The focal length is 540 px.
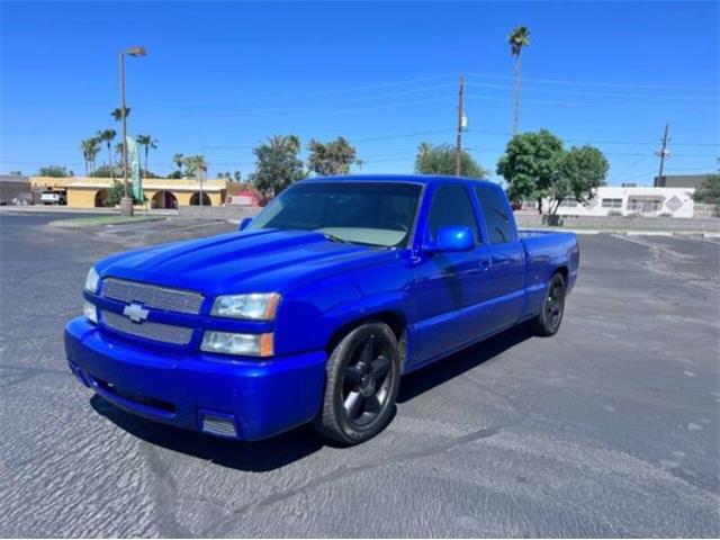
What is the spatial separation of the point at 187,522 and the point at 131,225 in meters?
21.9

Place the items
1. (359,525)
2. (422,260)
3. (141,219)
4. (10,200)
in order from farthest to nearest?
(10,200), (141,219), (422,260), (359,525)

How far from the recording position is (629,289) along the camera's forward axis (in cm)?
1072

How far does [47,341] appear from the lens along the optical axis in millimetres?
5559

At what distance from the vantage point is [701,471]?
3330 millimetres

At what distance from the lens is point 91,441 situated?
3436 mm

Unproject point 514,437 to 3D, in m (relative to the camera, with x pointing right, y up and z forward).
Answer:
(1.07, -1.16, 3.71)

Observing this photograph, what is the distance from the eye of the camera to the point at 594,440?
3.71 m

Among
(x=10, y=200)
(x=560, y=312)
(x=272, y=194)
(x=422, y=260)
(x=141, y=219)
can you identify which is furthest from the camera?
(x=10, y=200)

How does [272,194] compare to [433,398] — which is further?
[272,194]

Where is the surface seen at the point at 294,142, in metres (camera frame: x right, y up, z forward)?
(-6.93, 13.45, 56.56)

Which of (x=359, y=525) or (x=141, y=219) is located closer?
(x=359, y=525)

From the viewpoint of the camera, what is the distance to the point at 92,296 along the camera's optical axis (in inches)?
136

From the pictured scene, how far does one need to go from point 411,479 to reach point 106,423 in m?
2.13

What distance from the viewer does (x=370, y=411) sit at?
3.62 metres

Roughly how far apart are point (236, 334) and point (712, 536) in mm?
2590

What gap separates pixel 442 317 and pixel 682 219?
128ft

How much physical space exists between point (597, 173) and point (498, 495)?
44.3 meters

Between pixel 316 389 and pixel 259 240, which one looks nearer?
pixel 316 389

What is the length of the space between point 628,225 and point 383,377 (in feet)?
118

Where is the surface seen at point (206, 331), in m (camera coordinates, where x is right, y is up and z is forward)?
(-0.81, -0.33, 2.85)

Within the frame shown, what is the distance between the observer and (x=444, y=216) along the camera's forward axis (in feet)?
14.5

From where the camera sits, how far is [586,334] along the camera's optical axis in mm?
6875
